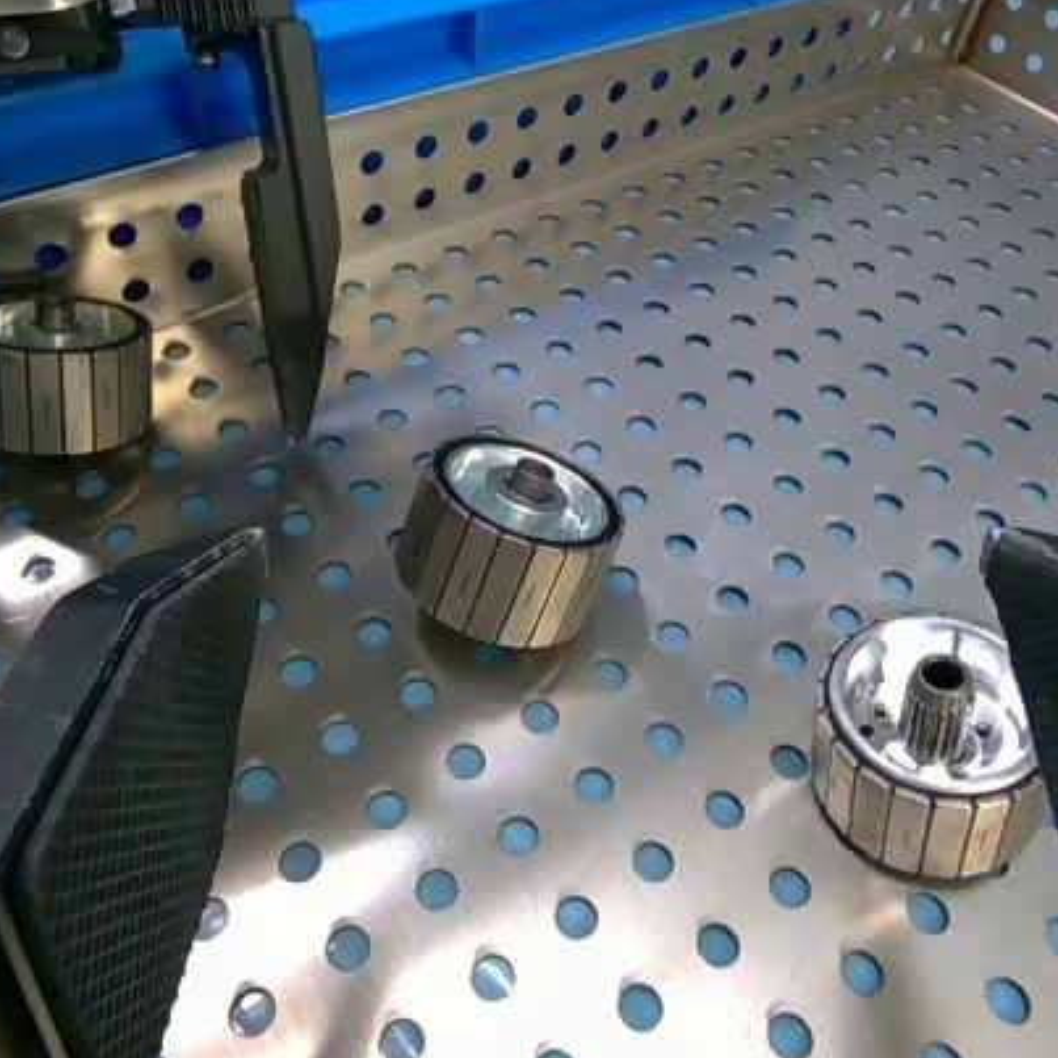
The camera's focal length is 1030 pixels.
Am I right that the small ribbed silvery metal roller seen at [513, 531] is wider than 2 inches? No
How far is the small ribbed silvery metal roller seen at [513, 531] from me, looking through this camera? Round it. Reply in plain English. Along the camera's viewing axis, the small ribbed silvery metal roller seen at [513, 531] is 7 inches out.
